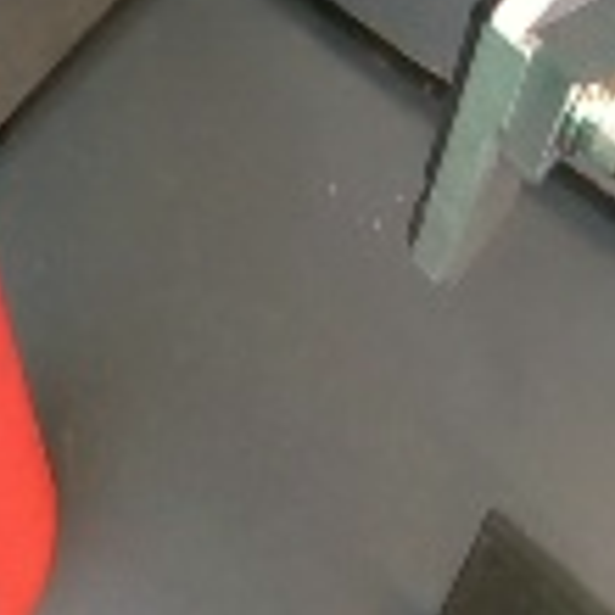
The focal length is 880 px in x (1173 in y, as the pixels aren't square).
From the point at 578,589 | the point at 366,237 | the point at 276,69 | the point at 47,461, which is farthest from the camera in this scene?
the point at 276,69

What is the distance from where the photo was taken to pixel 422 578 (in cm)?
28.1

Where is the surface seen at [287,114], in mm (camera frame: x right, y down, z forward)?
(-8, -58, 349)

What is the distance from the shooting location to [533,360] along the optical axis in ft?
1.030

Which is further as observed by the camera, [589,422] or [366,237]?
[366,237]

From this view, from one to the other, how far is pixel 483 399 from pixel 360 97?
0.346 feet

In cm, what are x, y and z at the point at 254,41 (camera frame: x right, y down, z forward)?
(-2.2, -8.4, 36.3)

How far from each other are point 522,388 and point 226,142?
0.128 meters

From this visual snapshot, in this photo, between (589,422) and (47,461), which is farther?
(589,422)

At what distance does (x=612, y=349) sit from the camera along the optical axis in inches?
12.53

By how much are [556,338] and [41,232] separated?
0.609ft

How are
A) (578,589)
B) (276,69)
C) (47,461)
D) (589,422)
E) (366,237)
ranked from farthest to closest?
1. (276,69)
2. (366,237)
3. (589,422)
4. (47,461)
5. (578,589)

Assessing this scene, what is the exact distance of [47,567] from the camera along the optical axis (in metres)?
0.267

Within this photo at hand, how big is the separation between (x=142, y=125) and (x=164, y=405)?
93 mm

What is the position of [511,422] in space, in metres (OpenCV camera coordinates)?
(0.066, 0.027, 0.304)

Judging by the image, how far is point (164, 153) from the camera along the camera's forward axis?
33.6 centimetres

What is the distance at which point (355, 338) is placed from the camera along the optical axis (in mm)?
312

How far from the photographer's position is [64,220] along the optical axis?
0.320m

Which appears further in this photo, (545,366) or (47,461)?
(545,366)

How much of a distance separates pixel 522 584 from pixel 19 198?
0.658 feet

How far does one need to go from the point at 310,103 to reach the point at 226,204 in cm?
5.1

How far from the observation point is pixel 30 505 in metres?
0.240

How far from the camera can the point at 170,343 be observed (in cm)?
30.4
